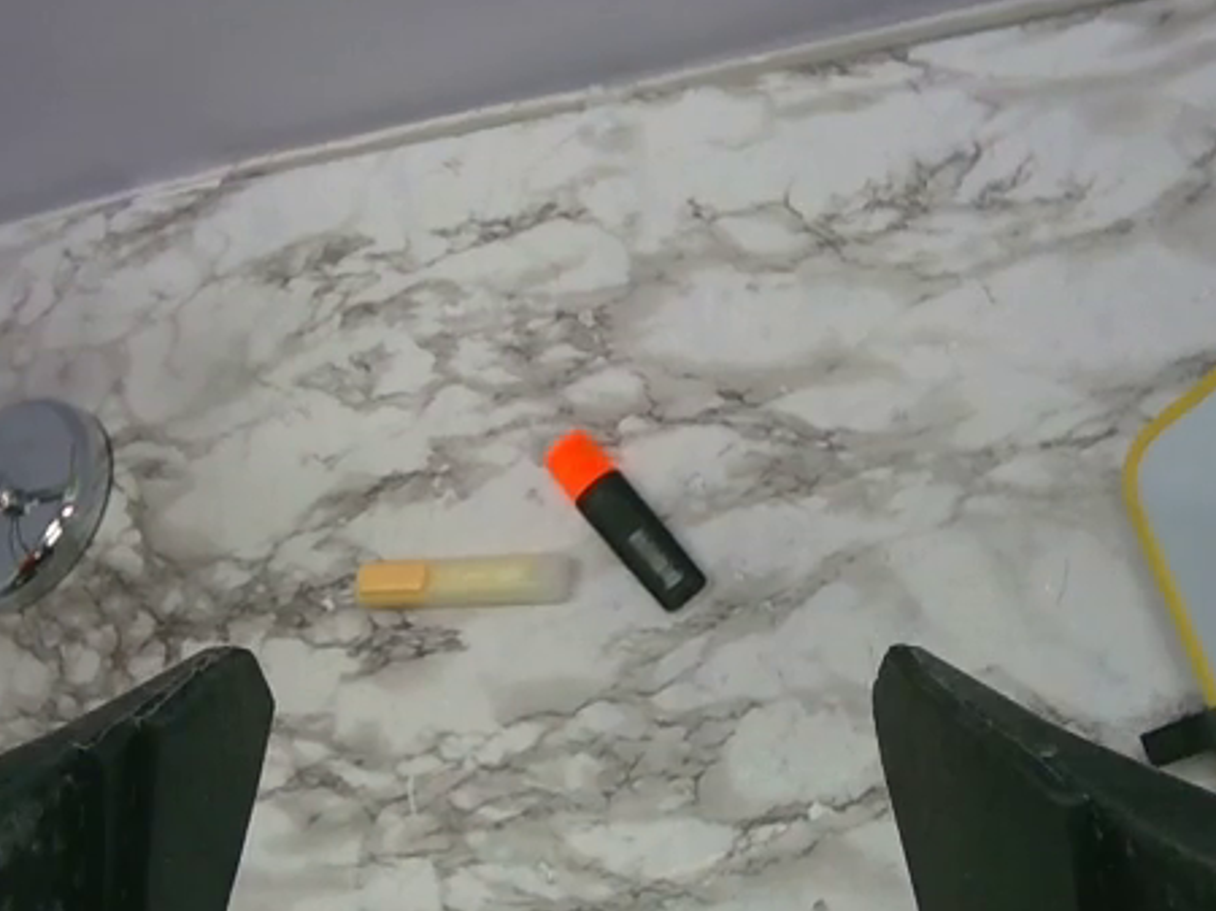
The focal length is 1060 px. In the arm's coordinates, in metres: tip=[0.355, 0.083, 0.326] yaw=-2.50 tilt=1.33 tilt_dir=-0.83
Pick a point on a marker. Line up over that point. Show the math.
Marker: at (587, 474)
Where the gripper would land: (900, 896)
Offset right in the picture ≈ -0.120 m
Offset up in the picture ≈ 0.199 m
Picture right, in the arm's axes = (cos(yaw), sin(yaw)) = (cos(-2.50), sin(-2.50)) = (-0.801, -0.598)
Picture up, in the arm's axes = (-sin(yaw), cos(yaw)) = (0.598, -0.801)
Move = offset right × picture right + offset up × picture up = -0.120 × (-0.801, -0.598) + 0.199 × (0.598, -0.801) = (0.215, -0.088) m
New position = tip + move = (0.355, 0.083) + (0.215, -0.088) = (0.570, -0.005) m
Distance to move = √(0.215² + (-0.088)²) = 0.232 m
Lined up already (within 0.02 m)? 0.232 ≥ 0.02, so no
